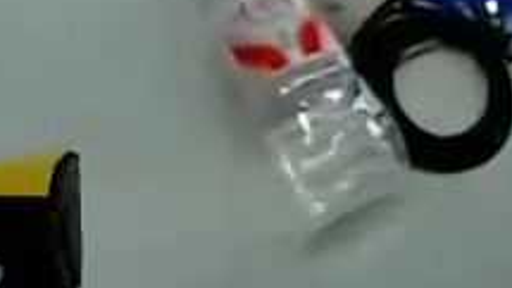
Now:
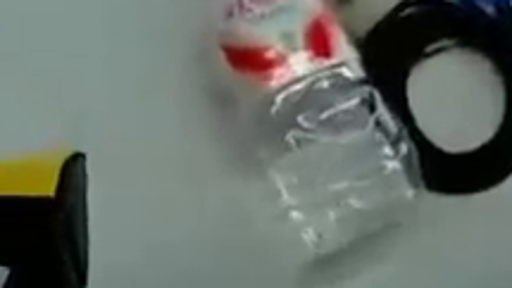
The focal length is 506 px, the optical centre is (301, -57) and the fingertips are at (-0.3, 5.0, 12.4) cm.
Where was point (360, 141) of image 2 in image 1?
[354, 125]
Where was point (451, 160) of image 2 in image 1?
[439, 142]
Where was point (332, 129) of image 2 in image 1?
[328, 115]
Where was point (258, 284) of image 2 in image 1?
[263, 253]
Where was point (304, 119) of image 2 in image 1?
[303, 106]
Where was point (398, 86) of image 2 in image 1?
[386, 81]
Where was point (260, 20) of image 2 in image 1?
[261, 22]
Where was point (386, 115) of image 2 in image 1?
[376, 104]
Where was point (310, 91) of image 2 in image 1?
[308, 82]
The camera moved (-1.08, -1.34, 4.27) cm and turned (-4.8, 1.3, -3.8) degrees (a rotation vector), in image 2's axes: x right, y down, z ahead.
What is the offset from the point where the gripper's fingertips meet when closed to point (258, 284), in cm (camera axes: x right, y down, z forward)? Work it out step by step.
Match in image 1: (263, 253)
Lens distortion: too large to triangulate
Estimated depth ~ 17.1 cm
Right of the camera ~ -1.8 cm
Down from the camera ~ 13.9 cm
From the fingertips = (right, down, depth) - fingertips = (-1.8, 13.9, 17.1) - (-0.3, 5.0, 12.4) = (-1.5, 8.9, 4.7) cm
Is that point where the fingertips would close? no
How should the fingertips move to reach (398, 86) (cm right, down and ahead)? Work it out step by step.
Match in image 1: (386, 81)
Lens distortion: small
Corrected for the turn = (386, 81) rotated by (4.8, -1.3, 3.8) degrees = (365, 41)
Shift in y = 41 - 86 = -45 px
Pixels from centre = 41 - (-57) = 98 px
Depth = (focal length * move down - pixels from centre * move ahead) / shift = (506 * (-1.34) - 98 * 4.27) / (-45) = (-678.04 - 418.46) / (-45) = -1096.5 / (-45) = 24.4 cm
Right of the camera ~ 4.9 cm
Down from the camera ~ 7.2 cm
From the fingertips = (right, down, depth) - fingertips = (4.9, 7.2, 24.4) - (-0.3, 5.0, 12.4) = (5.2, 2.2, 12.0) cm
Is that point where the fingertips would close? no
